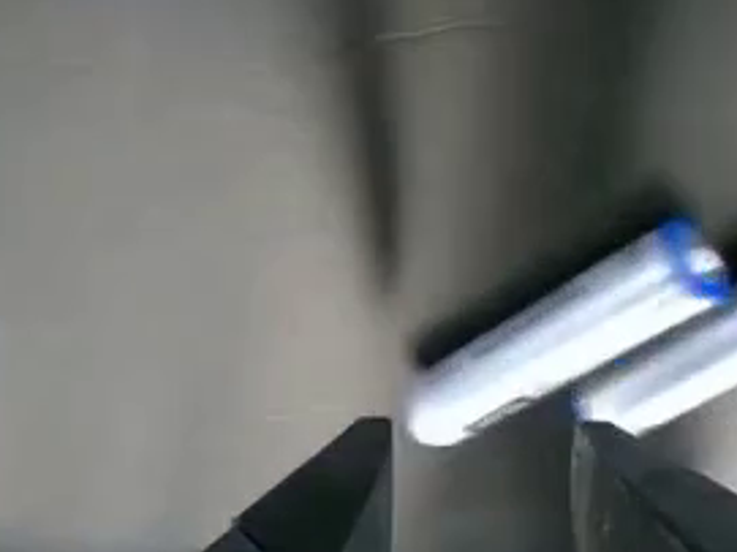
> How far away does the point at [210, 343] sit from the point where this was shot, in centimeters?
12.6
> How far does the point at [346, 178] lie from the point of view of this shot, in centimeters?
10.2
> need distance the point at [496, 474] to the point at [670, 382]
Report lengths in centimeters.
4.4
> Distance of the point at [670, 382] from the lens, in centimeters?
11.4
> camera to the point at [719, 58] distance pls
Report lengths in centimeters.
8.7
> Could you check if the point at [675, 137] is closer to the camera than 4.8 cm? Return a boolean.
False
